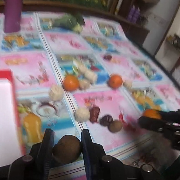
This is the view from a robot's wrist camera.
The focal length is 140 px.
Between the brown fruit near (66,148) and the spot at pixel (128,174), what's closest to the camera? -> the spot at pixel (128,174)
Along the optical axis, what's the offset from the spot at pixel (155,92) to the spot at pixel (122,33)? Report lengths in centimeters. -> 32.4 cm
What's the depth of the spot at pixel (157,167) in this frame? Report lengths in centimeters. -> 19.8 cm
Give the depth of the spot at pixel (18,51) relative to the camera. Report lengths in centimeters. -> 30.9 cm
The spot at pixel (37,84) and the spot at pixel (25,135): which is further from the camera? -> the spot at pixel (37,84)
